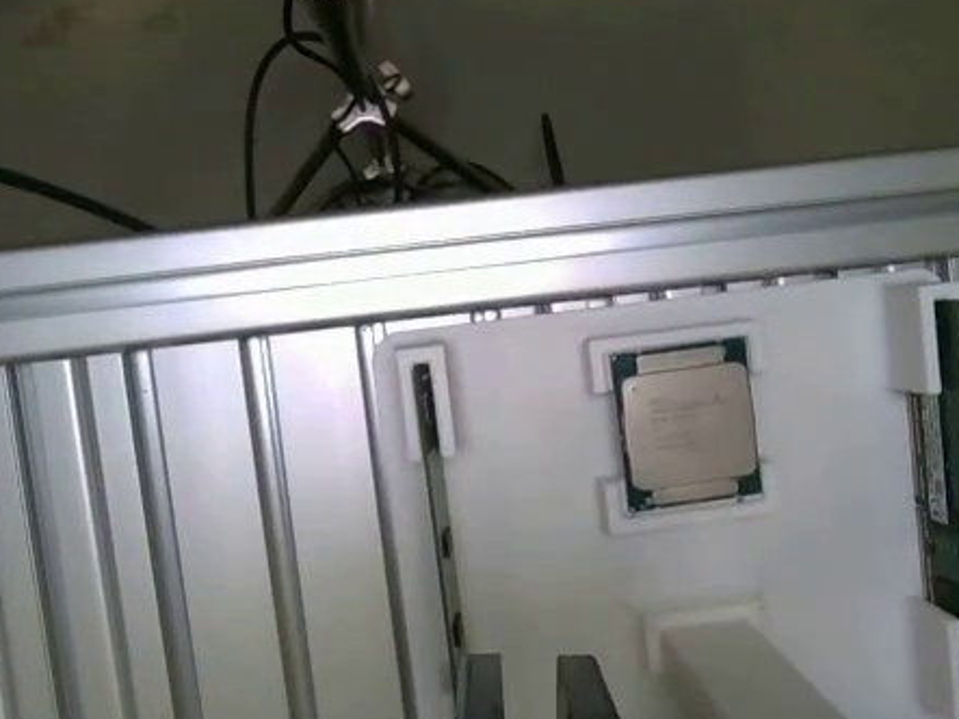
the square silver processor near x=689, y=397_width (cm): 4.2
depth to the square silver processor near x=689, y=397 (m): 0.273
